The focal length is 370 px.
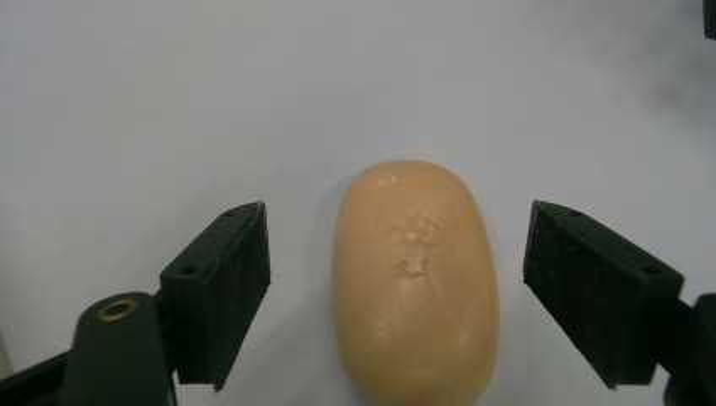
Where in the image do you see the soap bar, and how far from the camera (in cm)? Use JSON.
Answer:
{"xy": [414, 279], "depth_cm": 12.1}

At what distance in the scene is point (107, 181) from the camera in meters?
0.169

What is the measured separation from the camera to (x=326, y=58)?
0.687ft

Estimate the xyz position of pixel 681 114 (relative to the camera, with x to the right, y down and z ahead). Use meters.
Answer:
(0.168, -0.046, 0.189)

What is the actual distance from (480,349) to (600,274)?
0.179 feet

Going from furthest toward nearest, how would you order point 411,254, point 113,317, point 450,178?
point 450,178 > point 411,254 > point 113,317

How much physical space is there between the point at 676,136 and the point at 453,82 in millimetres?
114

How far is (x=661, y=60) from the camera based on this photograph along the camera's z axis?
20.9cm

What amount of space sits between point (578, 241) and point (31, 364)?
18.1 cm

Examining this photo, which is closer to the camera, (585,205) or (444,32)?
(585,205)

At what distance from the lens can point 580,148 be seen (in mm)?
179

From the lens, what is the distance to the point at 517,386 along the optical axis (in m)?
0.128

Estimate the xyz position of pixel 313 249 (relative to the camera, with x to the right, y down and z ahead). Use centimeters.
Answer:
(-1.9, 1.9, 15.3)

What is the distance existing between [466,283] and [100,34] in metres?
0.252

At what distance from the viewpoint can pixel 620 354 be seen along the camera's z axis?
6.9 centimetres

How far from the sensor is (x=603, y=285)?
7.2cm

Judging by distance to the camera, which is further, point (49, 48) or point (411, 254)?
point (49, 48)

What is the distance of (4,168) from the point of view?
17.3 centimetres
